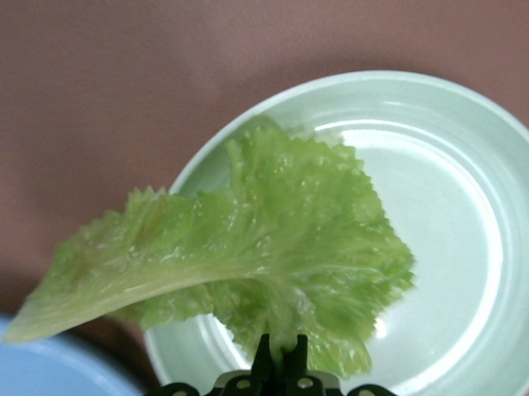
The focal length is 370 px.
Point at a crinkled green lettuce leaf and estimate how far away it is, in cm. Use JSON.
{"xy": [289, 251], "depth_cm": 14.6}
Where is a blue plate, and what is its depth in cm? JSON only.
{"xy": [60, 384], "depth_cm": 18.3}
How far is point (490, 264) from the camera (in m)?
0.187
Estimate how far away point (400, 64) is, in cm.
16.7
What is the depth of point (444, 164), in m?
0.175
